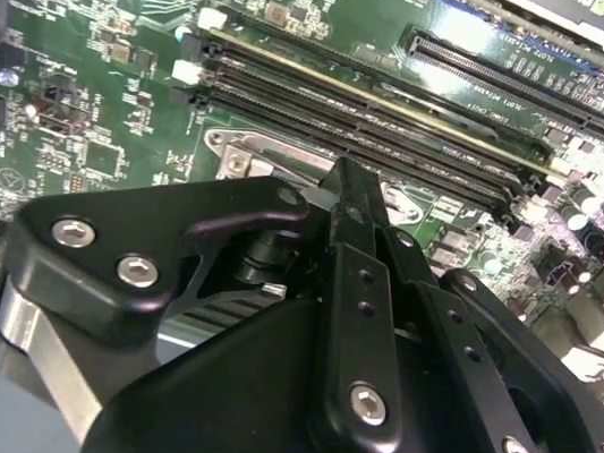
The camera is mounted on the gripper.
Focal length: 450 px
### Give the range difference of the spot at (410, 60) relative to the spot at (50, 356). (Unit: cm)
10.1cm.

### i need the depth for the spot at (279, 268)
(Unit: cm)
11.0cm.

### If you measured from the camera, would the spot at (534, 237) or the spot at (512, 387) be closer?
The spot at (512, 387).

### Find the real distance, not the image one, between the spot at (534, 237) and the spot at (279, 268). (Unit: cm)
15.1cm.

